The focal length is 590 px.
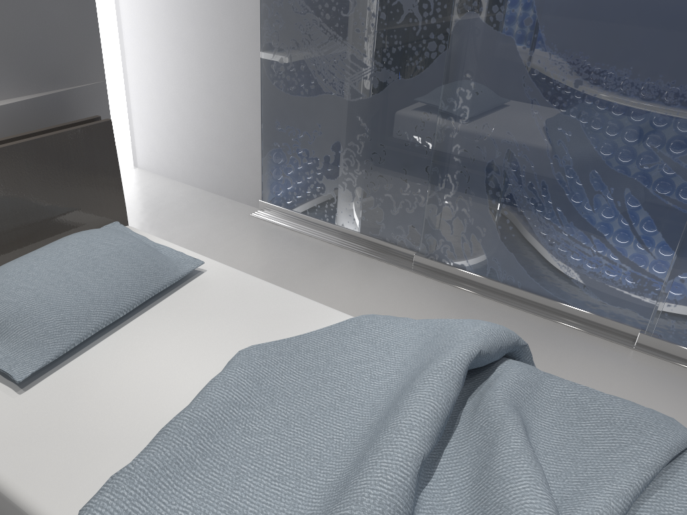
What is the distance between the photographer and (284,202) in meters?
3.37

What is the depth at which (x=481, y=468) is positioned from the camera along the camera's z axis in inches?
49.7

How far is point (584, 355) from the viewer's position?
2461 millimetres

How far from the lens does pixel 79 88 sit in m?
2.25

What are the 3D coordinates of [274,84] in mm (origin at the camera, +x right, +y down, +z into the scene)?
(-357, -900, 3088)

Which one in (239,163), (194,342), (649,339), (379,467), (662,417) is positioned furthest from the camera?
(239,163)

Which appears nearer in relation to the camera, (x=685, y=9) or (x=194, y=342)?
(x=194, y=342)

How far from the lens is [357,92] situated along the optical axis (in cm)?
284

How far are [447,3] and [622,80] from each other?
2.51ft

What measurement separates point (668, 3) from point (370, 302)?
63.4 inches

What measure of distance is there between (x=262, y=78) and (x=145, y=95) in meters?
0.97

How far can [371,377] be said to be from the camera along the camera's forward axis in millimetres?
1567

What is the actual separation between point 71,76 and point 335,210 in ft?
4.72

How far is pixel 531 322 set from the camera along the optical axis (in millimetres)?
2653

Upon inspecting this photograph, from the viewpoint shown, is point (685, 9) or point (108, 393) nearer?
point (108, 393)

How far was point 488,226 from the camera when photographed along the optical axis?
2.72m

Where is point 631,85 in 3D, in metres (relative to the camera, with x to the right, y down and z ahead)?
(1.06, -0.63, 2.19)

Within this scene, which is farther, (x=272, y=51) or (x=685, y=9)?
(x=272, y=51)

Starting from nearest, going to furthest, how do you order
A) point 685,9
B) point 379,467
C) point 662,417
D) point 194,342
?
point 379,467 < point 662,417 < point 194,342 < point 685,9

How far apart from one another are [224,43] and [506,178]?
5.52 ft

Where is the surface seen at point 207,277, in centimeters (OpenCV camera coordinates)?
(-46, 7, 201)

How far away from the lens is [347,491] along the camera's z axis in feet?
3.76

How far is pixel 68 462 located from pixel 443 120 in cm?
200
